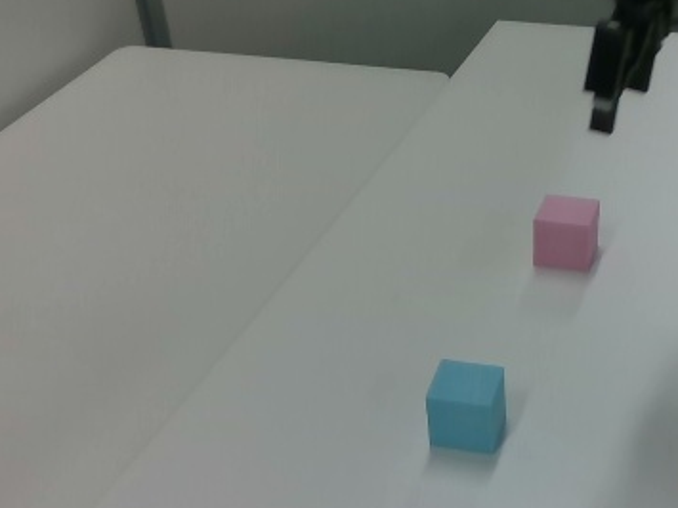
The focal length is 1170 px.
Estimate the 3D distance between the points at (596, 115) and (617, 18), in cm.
8.4
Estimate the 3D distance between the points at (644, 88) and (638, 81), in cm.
0.9
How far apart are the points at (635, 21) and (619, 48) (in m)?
0.033
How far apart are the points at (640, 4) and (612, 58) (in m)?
0.052
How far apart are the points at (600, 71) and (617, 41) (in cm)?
4.6
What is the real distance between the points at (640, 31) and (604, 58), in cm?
5.1
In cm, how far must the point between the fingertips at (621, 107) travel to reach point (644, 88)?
4.4
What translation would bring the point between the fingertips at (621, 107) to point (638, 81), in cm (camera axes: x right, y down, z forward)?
2.0, -3.0, 2.6
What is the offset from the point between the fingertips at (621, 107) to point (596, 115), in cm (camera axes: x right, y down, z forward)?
-3.0, 1.6, -4.8
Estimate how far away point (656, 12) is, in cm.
99.3
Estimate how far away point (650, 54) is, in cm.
105.5
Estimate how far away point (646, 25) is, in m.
0.973
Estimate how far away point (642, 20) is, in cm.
97.0
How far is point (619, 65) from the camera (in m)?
0.950
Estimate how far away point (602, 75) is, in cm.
98.7
